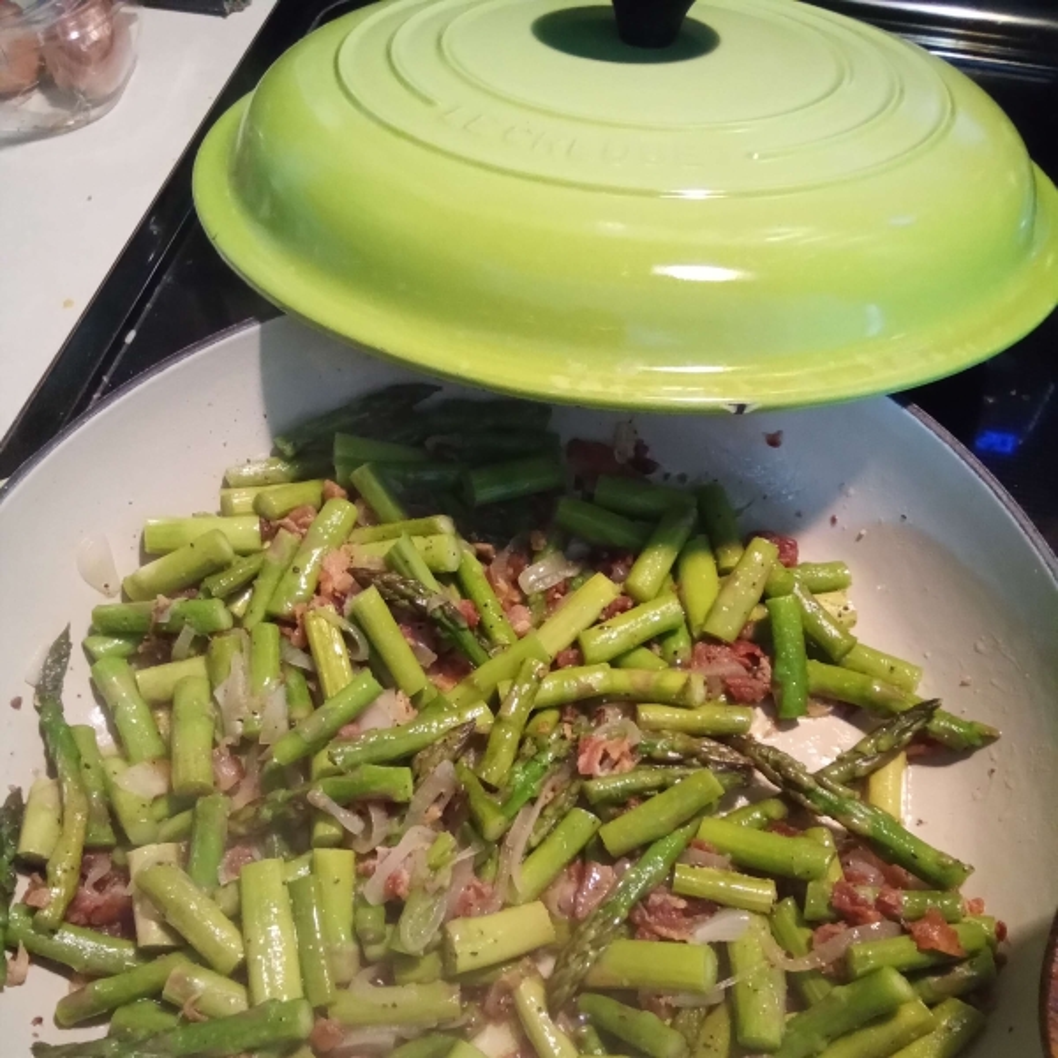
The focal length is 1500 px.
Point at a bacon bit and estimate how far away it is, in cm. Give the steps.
Pixel: (669, 916)
Endpoints: (632, 919), (715, 910)
Size in the image = √((715 - 632)² + (919 - 910)²) = 83 px
Real size ≈ 2.4 cm
Depth = focal length × real size / size in the image = 1500 × 2.4 / 83 = 43.4 cm
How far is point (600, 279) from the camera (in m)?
0.383
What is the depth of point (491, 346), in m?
0.395
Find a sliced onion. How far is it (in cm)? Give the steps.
Pixel: (827, 947)
Endpoints: (767, 960), (901, 930)
Size in the image = √((901 - 767)² + (960 - 930)²) = 137 px
Real size ≈ 3.8 cm
Depth = focal length × real size / size in the image = 1500 × 3.8 / 137 = 41.6 cm
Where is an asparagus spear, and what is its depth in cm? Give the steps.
Pixel: (66, 785)
Endpoints: (59, 637), (62, 919)
Size in the image = √((62 - 59)² + (919 - 637)²) = 282 px
Real size ≈ 8.0 cm
Depth = focal length × real size / size in the image = 1500 × 8.0 / 282 = 42.6 cm
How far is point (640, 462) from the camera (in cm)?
51.3
